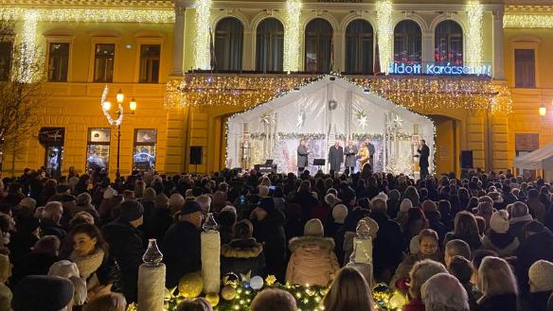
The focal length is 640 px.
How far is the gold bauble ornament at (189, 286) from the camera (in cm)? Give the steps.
Opposite edges: (192, 272), (191, 298)
True span ≈ 26.7 cm
Span in pixels = √((192 − 191)² + (298 − 272)²) = 26 px
Depth = focal length × true span / span in pixels = 640 × 26.7 / 26 = 657.2 cm
